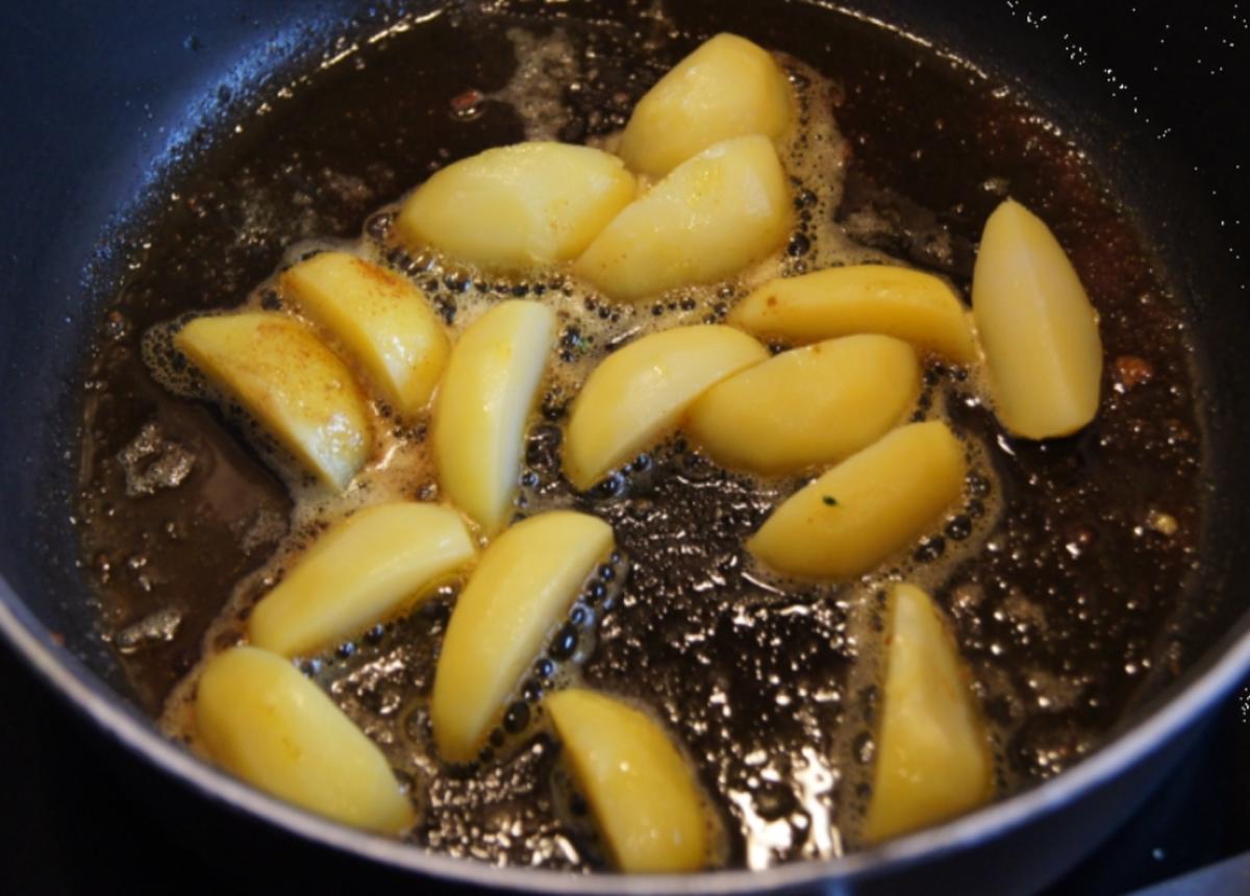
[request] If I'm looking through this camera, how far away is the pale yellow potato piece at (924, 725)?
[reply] It's roughly 36.7 cm from the lens.
